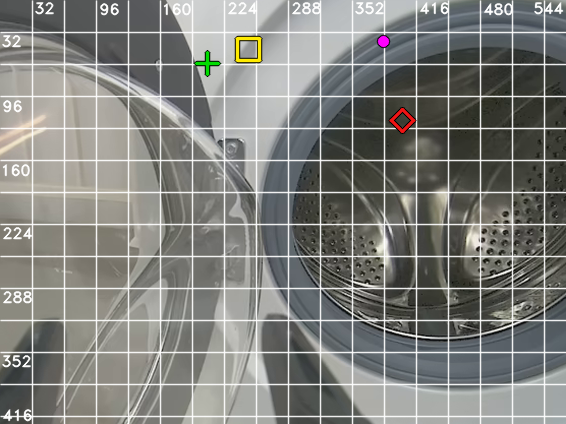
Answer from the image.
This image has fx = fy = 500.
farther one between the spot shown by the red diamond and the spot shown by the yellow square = the spot shown by the red diamond
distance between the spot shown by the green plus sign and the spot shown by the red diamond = 39.4cm
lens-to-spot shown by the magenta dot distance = 43.2cm
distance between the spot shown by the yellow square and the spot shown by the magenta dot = 10.6cm
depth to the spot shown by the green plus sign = 43.8cm
